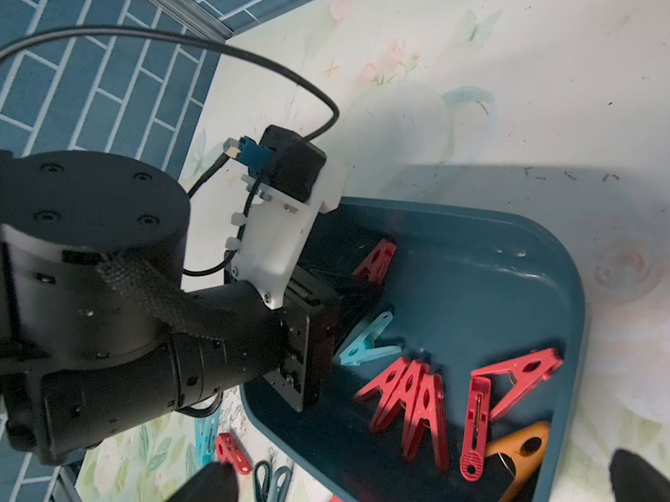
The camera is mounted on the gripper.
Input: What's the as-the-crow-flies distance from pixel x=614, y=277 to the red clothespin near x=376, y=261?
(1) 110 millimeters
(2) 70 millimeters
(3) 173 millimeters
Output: 3
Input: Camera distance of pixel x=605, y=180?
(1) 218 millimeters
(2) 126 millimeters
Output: 1
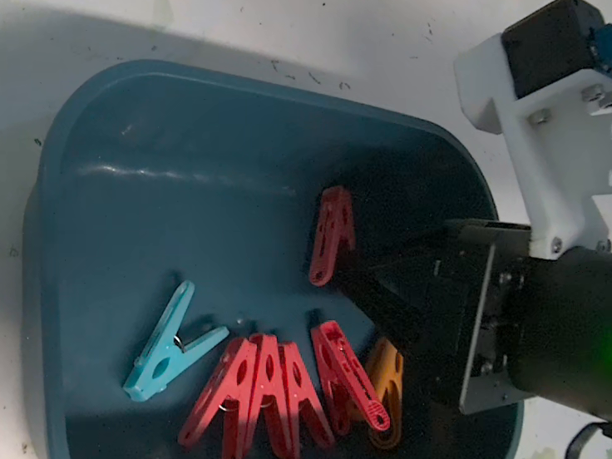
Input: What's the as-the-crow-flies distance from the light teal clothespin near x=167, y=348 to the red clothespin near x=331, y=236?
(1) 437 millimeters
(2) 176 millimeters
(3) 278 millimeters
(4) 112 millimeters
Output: 4
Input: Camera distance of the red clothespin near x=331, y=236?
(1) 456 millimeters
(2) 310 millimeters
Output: 2
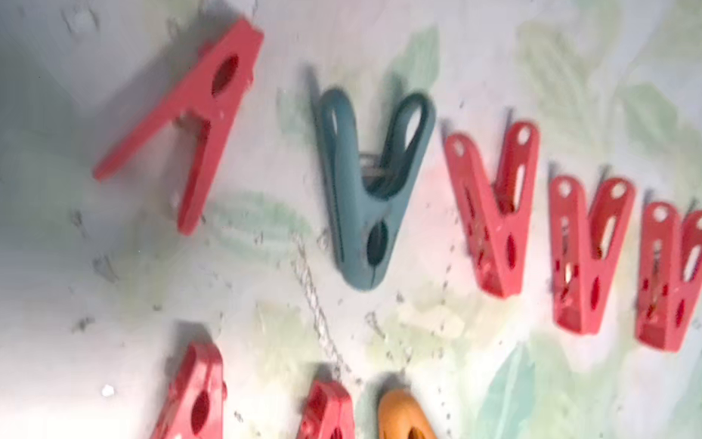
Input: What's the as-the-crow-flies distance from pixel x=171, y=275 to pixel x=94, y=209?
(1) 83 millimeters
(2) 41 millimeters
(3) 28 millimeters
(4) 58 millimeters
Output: 3
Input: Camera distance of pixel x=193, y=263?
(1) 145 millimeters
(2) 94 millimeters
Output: 1
